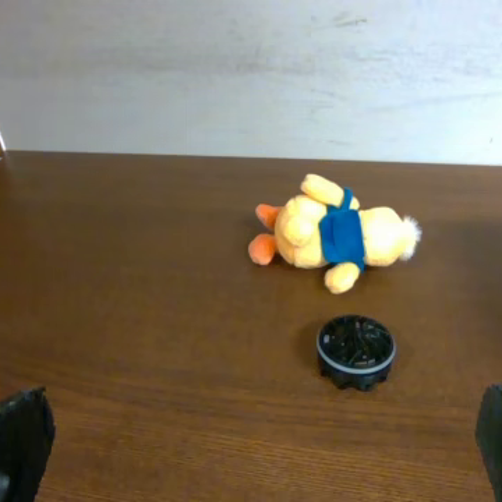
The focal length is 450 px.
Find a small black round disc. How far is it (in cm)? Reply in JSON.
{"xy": [354, 340], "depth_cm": 30.7}
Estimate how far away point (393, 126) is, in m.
0.567
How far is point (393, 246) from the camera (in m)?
0.379
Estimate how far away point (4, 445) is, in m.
0.079
